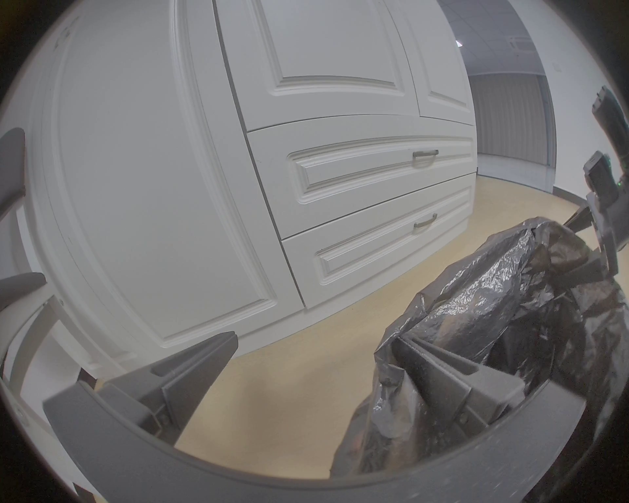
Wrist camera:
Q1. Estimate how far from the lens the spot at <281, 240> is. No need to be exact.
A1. 30 cm

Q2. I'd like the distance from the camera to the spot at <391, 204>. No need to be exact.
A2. 36 cm

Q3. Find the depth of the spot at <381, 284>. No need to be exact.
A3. 48 cm

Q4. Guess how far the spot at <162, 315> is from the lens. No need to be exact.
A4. 26 cm

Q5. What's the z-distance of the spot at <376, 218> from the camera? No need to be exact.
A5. 36 cm

